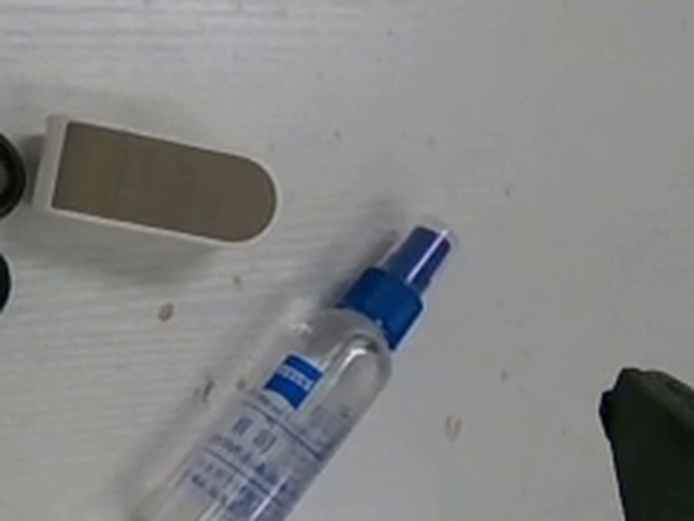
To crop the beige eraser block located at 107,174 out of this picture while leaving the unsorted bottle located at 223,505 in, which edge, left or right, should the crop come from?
left
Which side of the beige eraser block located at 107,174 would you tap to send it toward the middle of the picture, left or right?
left
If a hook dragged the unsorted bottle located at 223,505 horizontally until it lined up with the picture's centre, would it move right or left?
right
